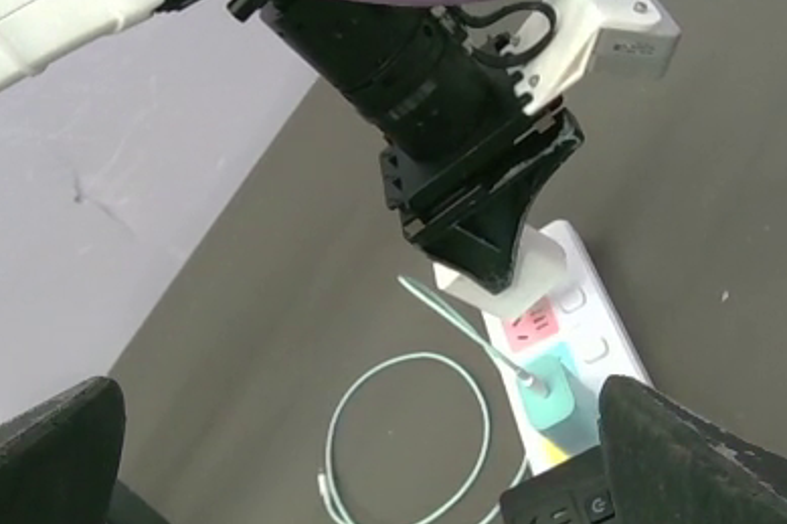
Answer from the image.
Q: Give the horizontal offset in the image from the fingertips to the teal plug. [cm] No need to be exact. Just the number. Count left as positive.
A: -10
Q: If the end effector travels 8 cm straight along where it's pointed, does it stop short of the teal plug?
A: Yes
